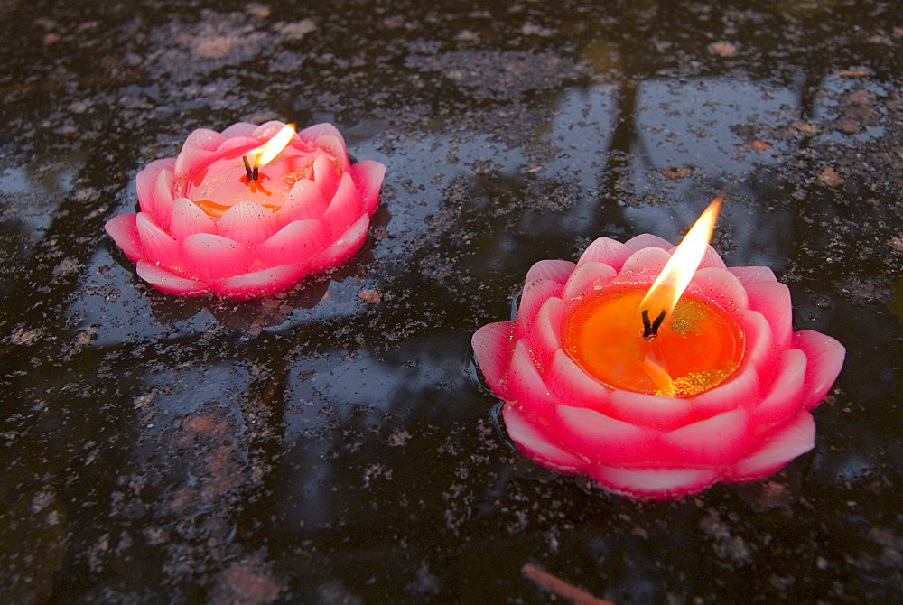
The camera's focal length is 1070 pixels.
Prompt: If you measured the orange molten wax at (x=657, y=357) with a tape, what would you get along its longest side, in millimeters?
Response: 49 millimeters

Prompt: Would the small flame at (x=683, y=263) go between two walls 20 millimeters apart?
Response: yep

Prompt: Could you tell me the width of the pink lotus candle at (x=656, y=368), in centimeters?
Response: 9.5 centimeters

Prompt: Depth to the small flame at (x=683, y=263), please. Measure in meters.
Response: 0.300 meters

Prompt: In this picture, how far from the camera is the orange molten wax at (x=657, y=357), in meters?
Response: 0.286 meters

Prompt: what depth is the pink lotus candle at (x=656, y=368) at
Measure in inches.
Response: 11.1 inches

